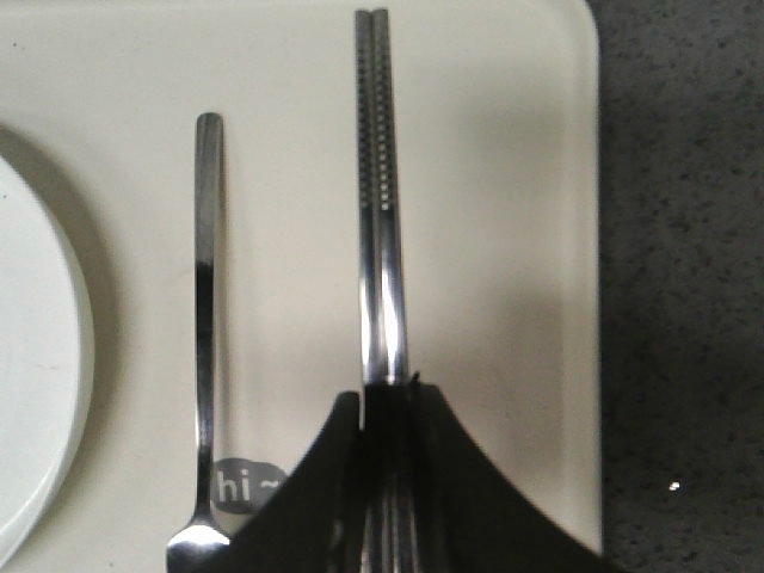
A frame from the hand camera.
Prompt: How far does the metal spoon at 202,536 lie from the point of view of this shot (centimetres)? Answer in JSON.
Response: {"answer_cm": 19.3}

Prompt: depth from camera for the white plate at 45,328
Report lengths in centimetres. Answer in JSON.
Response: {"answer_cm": 21.1}

